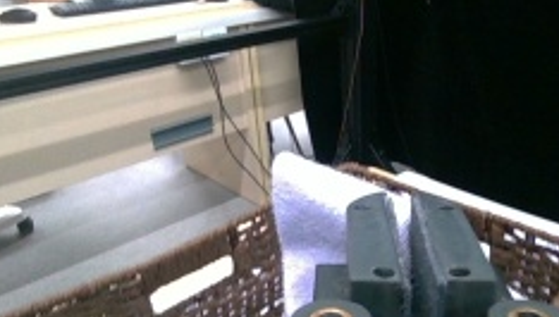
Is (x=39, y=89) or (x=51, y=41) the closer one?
(x=39, y=89)

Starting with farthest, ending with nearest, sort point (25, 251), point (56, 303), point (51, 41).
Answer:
1. point (25, 251)
2. point (51, 41)
3. point (56, 303)

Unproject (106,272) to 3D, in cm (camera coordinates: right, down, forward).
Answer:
(-54.1, 36.5, 168.4)

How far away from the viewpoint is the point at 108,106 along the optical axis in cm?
157.3

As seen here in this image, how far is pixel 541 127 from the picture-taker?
1372mm

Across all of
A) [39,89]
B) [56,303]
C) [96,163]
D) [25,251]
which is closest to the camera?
[56,303]

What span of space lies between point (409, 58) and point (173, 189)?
110.3 centimetres

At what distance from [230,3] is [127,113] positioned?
19.58 inches

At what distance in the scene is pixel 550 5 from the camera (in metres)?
1.267

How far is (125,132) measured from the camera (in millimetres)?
1624

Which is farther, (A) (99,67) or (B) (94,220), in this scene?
(B) (94,220)

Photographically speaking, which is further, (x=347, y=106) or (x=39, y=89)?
(x=347, y=106)

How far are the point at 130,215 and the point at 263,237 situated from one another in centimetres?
165.2

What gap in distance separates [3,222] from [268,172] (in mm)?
932

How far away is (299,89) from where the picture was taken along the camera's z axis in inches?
77.25

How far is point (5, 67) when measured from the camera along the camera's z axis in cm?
124.7

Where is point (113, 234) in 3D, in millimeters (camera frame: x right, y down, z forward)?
(-583, 276, 1907)

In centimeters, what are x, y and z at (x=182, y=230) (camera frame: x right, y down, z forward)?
(-33.8, 25.8, 187.9)

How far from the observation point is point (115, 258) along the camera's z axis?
1757 millimetres

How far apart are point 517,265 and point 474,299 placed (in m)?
0.364

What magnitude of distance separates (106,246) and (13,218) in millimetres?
363

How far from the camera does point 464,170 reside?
5.394ft

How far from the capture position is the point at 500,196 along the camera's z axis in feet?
5.076
